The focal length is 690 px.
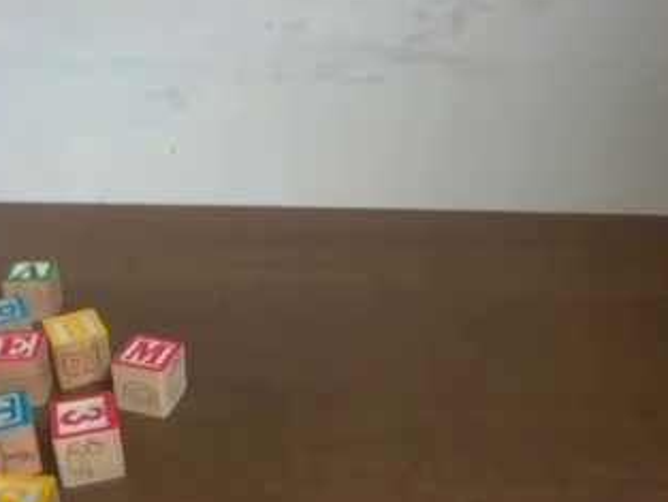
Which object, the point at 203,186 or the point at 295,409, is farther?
the point at 203,186

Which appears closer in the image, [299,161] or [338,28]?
[338,28]

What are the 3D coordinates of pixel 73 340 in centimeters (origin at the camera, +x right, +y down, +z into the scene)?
(-14.6, 5.0, 37.4)

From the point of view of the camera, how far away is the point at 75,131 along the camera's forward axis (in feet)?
1.942

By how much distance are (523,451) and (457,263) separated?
214 mm

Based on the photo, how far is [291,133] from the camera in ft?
1.998

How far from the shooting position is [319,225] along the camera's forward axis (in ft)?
1.980

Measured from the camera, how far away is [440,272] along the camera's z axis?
53.7cm

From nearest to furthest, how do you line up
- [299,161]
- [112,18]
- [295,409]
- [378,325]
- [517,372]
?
[295,409]
[517,372]
[378,325]
[112,18]
[299,161]

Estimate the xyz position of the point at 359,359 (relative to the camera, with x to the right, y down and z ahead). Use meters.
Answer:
(0.015, 0.067, 0.426)

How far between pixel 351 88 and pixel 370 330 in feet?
0.766

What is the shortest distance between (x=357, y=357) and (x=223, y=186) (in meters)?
0.259

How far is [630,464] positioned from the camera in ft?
1.176

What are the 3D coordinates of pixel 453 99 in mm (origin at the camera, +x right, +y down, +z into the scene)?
(99, -128, 607)

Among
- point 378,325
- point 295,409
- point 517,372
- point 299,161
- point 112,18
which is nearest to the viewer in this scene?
point 295,409

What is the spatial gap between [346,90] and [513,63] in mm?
139

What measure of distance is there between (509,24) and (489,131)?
3.47 inches

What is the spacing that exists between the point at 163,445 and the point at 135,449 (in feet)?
0.046

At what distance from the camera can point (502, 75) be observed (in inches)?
23.66

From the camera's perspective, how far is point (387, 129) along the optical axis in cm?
61.4

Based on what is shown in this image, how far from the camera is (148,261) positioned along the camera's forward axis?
52.8 cm

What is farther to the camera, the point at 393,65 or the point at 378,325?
the point at 393,65

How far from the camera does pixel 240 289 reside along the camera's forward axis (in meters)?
0.495
